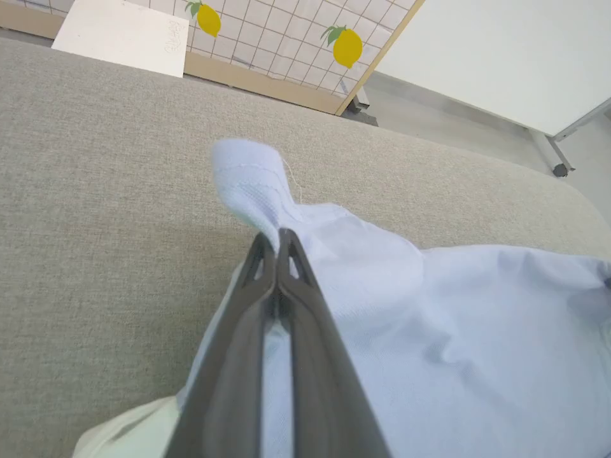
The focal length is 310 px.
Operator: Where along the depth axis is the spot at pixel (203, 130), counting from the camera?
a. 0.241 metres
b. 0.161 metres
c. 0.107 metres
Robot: a
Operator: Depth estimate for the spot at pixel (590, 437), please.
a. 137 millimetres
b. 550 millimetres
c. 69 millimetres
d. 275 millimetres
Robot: d
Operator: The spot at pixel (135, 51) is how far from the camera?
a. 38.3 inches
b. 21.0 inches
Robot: b
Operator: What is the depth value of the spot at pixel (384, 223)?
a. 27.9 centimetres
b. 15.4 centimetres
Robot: a
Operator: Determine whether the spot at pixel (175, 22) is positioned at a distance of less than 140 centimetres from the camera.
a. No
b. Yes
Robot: b
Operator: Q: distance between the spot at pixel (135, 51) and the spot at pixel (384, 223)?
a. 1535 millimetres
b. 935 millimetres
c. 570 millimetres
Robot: c
